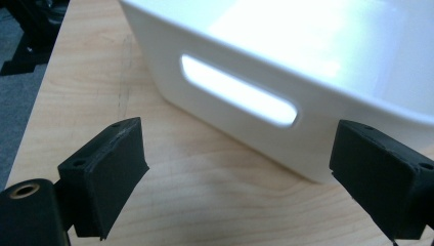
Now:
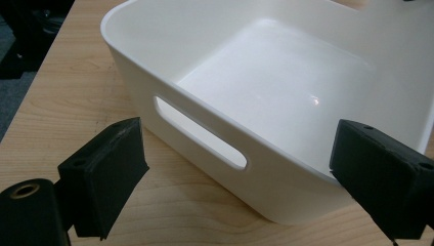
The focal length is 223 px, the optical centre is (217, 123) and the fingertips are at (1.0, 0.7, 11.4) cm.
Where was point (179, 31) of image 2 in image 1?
out of view
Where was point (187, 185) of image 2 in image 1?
[219, 151]
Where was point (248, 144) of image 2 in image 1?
[302, 90]
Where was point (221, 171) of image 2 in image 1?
[258, 133]
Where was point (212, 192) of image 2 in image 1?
[245, 157]
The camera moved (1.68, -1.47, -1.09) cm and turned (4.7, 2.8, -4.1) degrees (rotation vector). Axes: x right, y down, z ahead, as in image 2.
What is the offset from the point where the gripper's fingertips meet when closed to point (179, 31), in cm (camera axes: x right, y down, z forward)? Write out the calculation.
In image 1: out of view, so can't triangulate
Depth by eye ~ 21.9 cm
Right of the camera = (x - centre x) * depth / focal length = (179 - 217) * 21.9 / 223 = -3.7 cm
Down from the camera = (y - centre y) * depth / focal length = (31 - 123) * 21.9 / 223 = -9.0 cm
Offset = (right, down, depth) - fingertips = (-3.7, -9.0, 21.9) - (1.0, 0.7, 11.4) = (-4.7, -9.7, 10.5) cm
Between the fingers? no
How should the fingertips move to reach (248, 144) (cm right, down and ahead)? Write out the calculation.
In image 1: (302, 90)
Lens distortion: small
With the camera's turn undone = (302, 90) rotated by (-4.7, -2.8, 4.1) degrees = (291, 115)
Parallax in x = 291 - 248 = 43 px
Pixels from centre = 291 - 217 = 74 px
Depth = (focal length * move right - pixels from centre * move ahead) / parallax = (223 * 1.68 - 74 * (-1.09)) / 43 = (374.64 - (-80.66)) / 43 = 455.3 / 43 = 10.6 cm
Right of the camera = (x - centre x) * depth / focal length = (248 - 217) * 10.6 / 223 = 1.5 cm
Down from the camera = (y - centre y) * depth / focal length = (144 - 123) * 10.6 / 223 = 1.0 cm
Offset = (right, down, depth) - fingertips = (1.5, 1.0, 10.6) - (1.0, 0.7, 11.4) = (0.5, 0.3, -0.8) cm
Between the fingers? yes
